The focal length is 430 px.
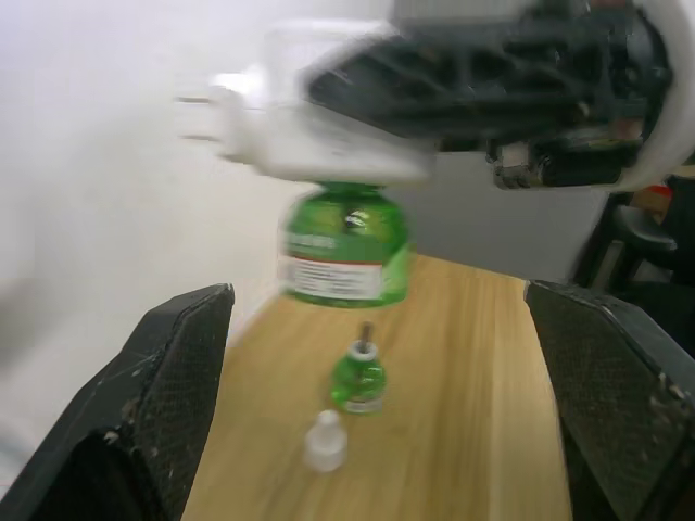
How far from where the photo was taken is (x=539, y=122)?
10.9 cm

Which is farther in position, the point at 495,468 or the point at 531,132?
the point at 495,468

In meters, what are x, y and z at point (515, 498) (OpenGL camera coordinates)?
(0.114, -0.163, -0.289)

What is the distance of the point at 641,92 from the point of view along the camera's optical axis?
0.106 m

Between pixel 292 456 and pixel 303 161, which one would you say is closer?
pixel 303 161

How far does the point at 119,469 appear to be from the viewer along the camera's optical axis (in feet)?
0.188

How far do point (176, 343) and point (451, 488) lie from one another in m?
0.283

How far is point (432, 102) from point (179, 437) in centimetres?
9.0

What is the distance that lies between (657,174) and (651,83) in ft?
0.117

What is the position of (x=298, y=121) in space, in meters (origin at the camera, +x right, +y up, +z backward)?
(-0.013, 0.037, -0.114)

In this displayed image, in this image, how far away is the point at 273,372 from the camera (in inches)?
15.18

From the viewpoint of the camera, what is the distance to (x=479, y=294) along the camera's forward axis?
20.95 inches

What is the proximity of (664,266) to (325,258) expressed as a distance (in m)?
0.985

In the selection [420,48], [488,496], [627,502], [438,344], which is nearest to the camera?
[627,502]

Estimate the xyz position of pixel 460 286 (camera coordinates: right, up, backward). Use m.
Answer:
(0.145, -0.034, -0.550)

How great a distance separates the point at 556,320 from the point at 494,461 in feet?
0.884

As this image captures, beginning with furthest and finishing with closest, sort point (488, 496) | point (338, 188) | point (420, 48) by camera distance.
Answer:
point (488, 496), point (338, 188), point (420, 48)

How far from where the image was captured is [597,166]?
0.127 meters

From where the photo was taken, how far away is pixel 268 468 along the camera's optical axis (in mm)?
300

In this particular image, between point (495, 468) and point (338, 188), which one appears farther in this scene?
point (495, 468)

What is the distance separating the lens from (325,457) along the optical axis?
298 millimetres

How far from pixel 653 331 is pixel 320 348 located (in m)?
0.366

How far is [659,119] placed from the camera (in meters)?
0.115
